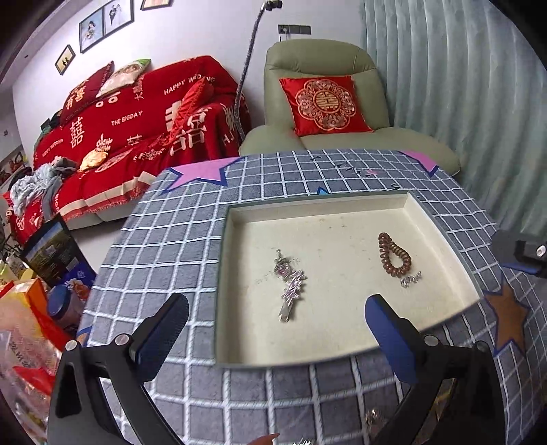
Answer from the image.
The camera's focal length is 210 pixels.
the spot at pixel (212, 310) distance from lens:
212 mm
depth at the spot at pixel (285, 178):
398 mm
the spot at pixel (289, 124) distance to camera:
1000 mm
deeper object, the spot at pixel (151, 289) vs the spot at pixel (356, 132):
the spot at pixel (356, 132)
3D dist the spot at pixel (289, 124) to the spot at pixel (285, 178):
764 mm
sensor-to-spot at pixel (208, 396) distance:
144 mm
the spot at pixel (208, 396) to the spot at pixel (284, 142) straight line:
760 mm
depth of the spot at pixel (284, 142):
724 mm
